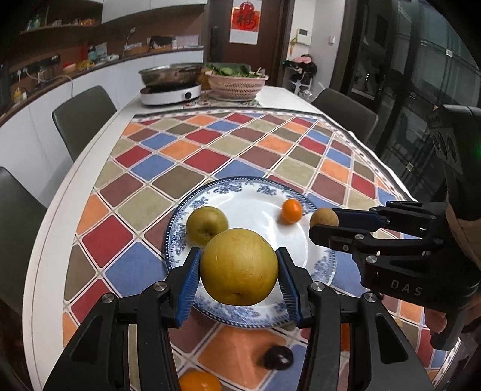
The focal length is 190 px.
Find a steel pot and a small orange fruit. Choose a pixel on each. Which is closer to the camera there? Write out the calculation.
Steel pot: at (171, 81), depth ≈ 51.2 cm
Small orange fruit: at (292, 211), depth ≈ 23.9 cm
Depths: 23.9 < 51.2
Closer to the camera: small orange fruit
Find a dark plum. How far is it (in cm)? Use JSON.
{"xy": [278, 357], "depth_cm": 12.0}
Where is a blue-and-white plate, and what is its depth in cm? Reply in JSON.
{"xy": [258, 192], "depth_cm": 28.2}
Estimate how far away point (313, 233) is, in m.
0.14
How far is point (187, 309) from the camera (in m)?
0.08
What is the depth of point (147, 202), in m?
0.26
